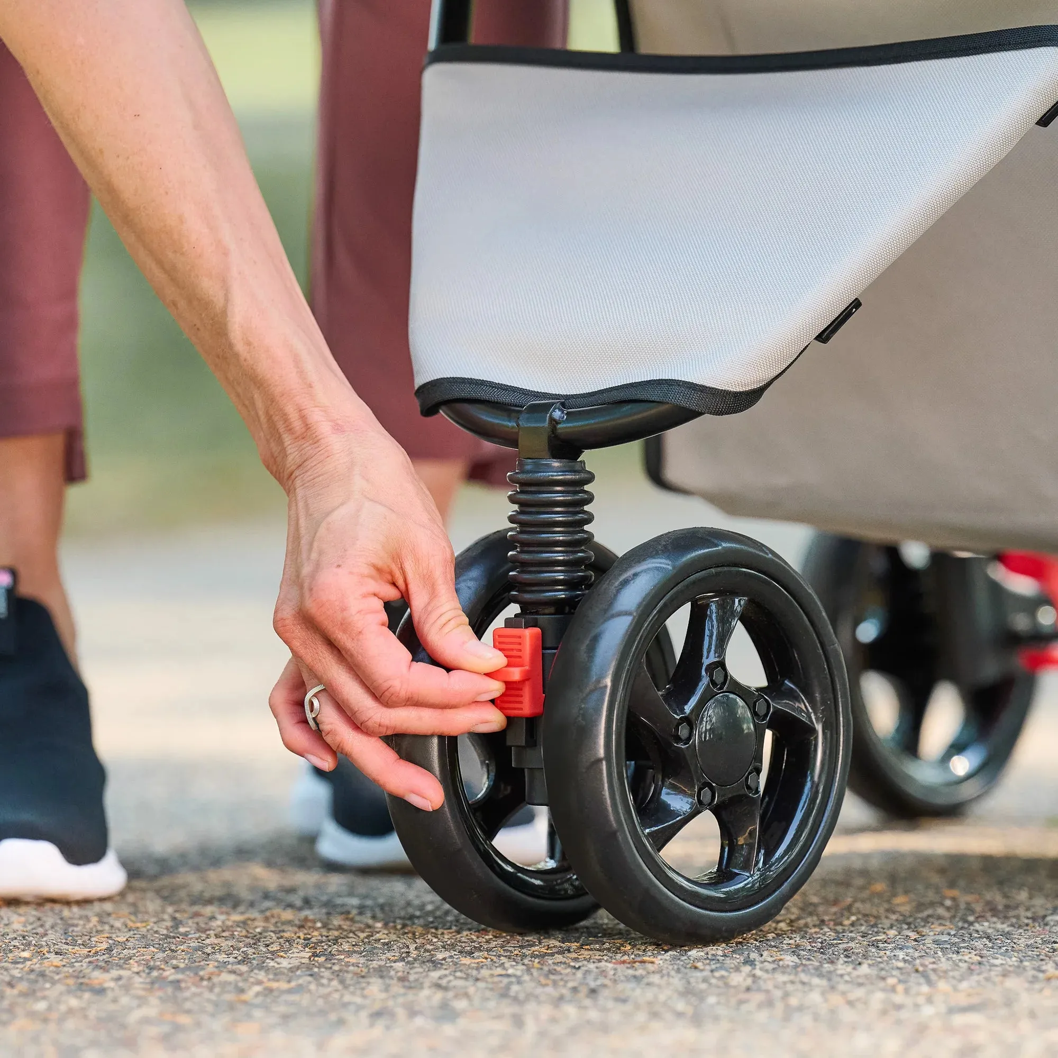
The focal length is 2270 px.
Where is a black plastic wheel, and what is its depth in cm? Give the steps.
Position in the image: (696, 735)
Edges: (683, 941), (709, 529)
Size in the image = √((709 - 683)² + (941 - 529)²) = 413 px
Physical size ≈ 16.6 cm
Depth = focal length · physical size / size in the image = 2270 · 16.6 / 413 = 91.2 cm
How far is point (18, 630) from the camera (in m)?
1.112
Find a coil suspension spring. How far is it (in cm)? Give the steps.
Position in the image: (549, 517)
Edges: (547, 403), (551, 612)
Size in the image = √((551 - 547)² + (612 - 403)²) = 209 px
Physical size ≈ 8.4 cm
Depth = focal length · physical size / size in the image = 2270 · 8.4 / 209 = 91.2 cm
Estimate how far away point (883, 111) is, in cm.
93.0
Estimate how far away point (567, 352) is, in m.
0.933
